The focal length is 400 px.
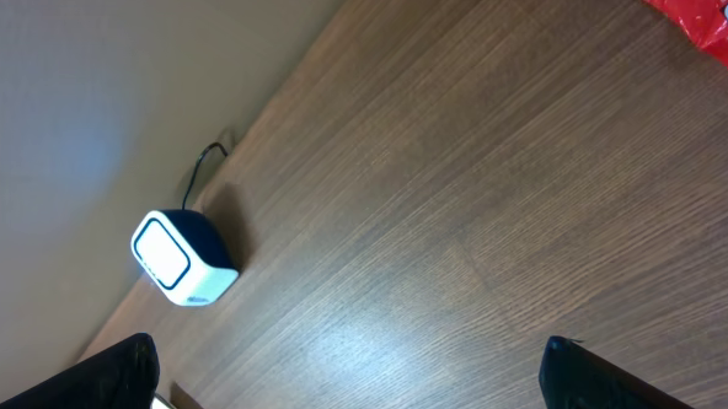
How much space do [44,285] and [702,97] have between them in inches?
31.17

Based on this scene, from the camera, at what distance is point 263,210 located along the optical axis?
1.659 ft

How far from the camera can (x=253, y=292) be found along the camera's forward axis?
51.0cm

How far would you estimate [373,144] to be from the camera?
0.421 meters

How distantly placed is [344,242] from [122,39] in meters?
0.294

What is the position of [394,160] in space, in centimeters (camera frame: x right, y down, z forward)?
(3.0, -4.5, 40.6)

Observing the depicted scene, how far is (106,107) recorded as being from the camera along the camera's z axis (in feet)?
1.342

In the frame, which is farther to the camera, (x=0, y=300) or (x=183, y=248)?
(x=0, y=300)

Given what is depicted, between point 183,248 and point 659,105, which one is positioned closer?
point 659,105

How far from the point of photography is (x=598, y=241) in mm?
307

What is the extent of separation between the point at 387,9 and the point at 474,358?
353mm

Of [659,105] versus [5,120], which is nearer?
[659,105]

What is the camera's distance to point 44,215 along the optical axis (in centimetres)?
47.3

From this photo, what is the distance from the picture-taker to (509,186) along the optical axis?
0.344 meters

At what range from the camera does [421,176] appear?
0.389m

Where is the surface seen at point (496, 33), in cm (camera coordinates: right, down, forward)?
(11.6, -15.1, 35.6)

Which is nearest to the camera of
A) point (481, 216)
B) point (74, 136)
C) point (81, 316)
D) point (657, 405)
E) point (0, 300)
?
point (657, 405)

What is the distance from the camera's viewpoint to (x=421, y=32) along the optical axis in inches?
15.59

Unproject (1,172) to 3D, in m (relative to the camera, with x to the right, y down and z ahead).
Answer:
(-0.382, -0.034, 0.402)

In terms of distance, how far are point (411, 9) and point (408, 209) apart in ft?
0.662

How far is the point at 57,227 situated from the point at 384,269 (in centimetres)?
43.2

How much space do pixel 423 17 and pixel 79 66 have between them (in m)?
0.333

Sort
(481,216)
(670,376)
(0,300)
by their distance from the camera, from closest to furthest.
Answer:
(670,376) → (481,216) → (0,300)
